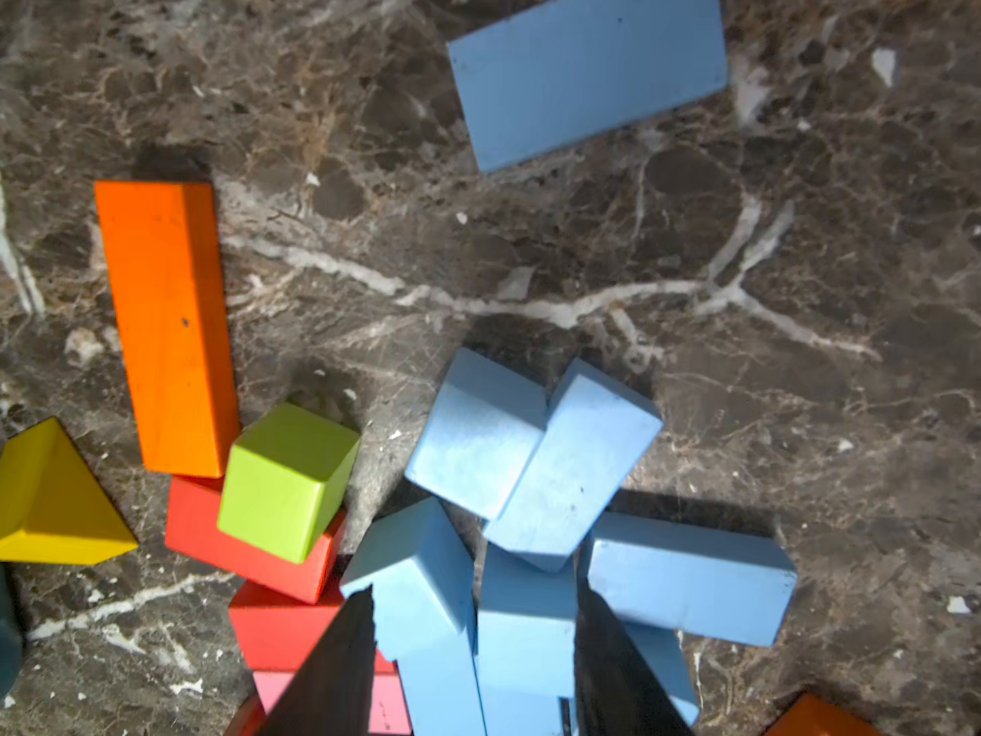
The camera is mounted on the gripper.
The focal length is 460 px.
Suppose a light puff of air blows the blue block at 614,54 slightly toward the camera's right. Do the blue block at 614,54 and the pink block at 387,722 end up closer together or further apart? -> Further apart.
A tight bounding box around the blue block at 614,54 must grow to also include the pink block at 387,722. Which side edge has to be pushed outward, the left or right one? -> Left.
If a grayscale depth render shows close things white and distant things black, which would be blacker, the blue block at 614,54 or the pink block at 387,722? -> The pink block.
